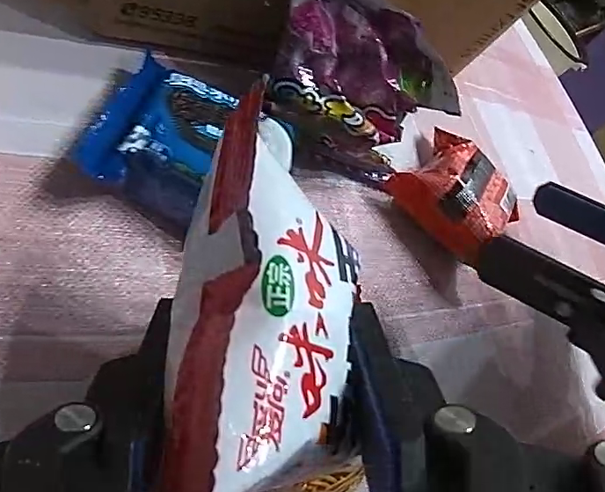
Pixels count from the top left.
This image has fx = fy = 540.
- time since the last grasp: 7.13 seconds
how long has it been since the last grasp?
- 7.13 seconds
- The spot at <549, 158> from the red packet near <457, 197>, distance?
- Approx. 21 centimetres
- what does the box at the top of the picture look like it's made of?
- cardboard
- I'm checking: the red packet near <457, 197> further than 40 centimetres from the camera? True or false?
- False
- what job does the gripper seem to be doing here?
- it seems to be picking up or moving a packaged snack.
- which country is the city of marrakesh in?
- morocco
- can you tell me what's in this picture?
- a black gripper is around a white and red packet with chinese writing, with blue, purple and orange-red packets and a cardboard box behind it on a pink and white cloth.
